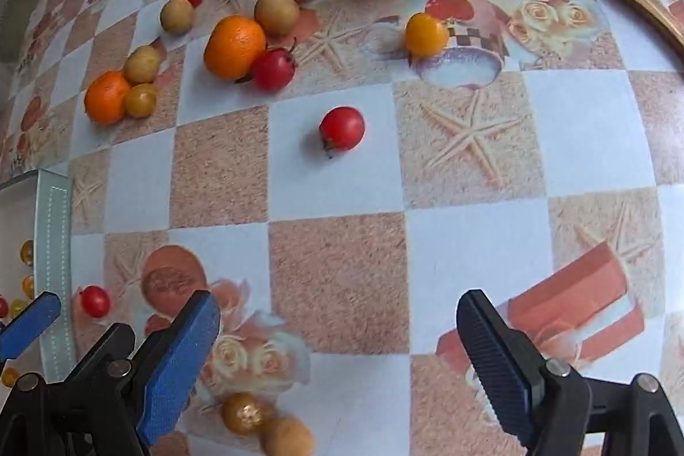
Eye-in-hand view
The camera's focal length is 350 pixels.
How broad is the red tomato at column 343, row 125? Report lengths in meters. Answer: about 0.020 meters
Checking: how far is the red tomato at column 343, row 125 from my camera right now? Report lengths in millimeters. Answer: about 152 millimeters
